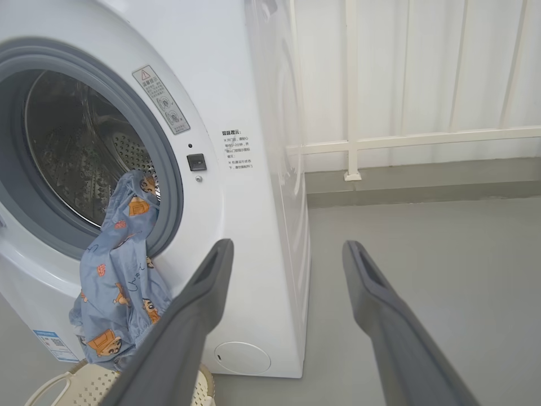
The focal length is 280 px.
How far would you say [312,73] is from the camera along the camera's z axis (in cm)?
113.5

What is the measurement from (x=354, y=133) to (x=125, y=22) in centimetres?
102.0

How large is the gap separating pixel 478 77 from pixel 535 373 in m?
1.023

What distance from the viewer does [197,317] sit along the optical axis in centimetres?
7.3

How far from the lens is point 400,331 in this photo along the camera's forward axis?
6.6 cm

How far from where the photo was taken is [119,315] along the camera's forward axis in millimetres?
430

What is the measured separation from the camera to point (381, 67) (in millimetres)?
1083

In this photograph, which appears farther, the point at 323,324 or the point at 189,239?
the point at 323,324

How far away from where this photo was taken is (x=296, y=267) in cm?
48.5

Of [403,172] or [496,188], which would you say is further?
[403,172]

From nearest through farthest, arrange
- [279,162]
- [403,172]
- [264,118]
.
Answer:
[264,118] < [279,162] < [403,172]

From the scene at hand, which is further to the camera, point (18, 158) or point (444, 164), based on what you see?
point (444, 164)

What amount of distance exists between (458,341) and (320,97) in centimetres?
98.0

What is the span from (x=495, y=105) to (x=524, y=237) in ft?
1.844

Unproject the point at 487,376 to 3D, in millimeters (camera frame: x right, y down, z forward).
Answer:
(407, 325, 463)

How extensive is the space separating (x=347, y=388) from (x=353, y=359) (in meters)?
0.065

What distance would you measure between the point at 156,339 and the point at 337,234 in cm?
96.5

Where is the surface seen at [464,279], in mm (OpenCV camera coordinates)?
(511, 201, 685)

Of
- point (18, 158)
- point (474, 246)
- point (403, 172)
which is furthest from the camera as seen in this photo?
point (403, 172)

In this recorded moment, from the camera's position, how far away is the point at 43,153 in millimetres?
515

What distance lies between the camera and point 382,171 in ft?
4.162

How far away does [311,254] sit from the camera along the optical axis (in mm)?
903

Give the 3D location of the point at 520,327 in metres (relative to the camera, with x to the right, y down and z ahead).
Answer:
(0.539, 0.266, 0.538)
